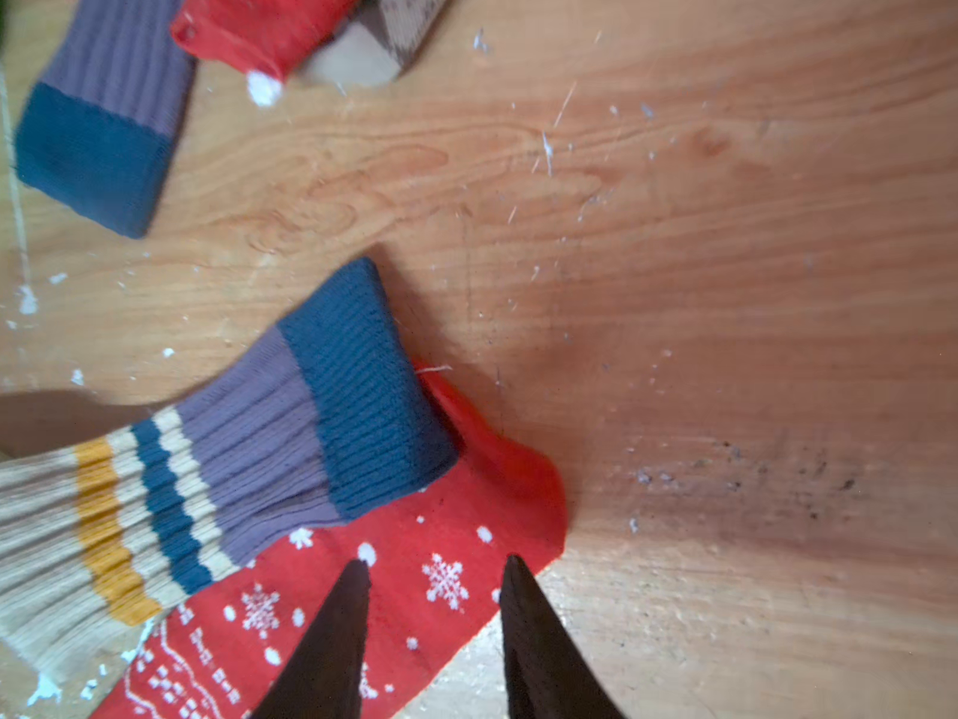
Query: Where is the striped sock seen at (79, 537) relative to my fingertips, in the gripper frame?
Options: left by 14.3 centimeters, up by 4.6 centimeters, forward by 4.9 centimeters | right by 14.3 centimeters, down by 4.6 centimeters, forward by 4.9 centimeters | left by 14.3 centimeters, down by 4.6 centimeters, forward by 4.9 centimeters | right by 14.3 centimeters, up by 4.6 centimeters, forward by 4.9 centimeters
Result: left by 14.3 centimeters, down by 4.6 centimeters, forward by 4.9 centimeters
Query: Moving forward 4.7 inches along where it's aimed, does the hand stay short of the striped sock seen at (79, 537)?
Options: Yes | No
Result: No
